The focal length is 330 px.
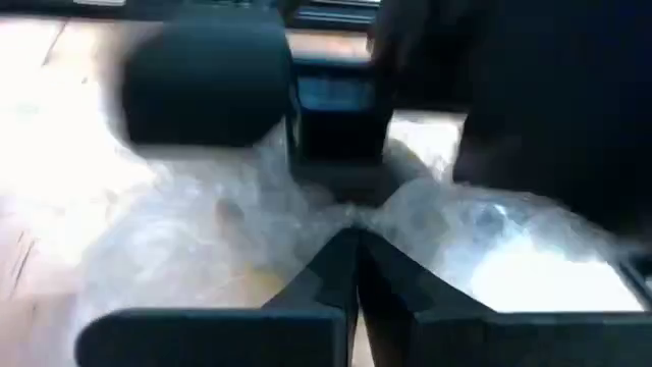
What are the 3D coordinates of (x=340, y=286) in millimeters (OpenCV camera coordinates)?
(2, 20, 66)

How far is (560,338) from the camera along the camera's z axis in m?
0.035

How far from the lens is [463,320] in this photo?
4.1cm

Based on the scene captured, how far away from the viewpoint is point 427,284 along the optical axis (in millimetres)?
68

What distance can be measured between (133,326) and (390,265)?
0.056 metres

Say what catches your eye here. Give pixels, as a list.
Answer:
- wrap (204, 234)

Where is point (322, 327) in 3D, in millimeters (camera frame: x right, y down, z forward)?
(-1, 15, 34)

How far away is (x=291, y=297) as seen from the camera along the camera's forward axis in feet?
0.204

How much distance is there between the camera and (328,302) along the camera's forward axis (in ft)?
0.198

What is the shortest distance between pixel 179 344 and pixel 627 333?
4.7 cm

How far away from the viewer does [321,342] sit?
0.035m

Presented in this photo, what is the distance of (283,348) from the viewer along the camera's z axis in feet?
0.114

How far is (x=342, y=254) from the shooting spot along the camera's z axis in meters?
0.084

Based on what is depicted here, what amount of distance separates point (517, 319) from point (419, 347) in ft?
0.079

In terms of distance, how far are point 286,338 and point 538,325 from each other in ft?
0.087
